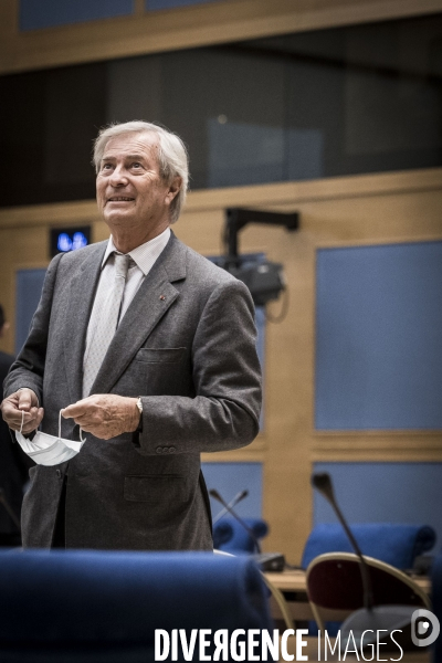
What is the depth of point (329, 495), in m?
5.484
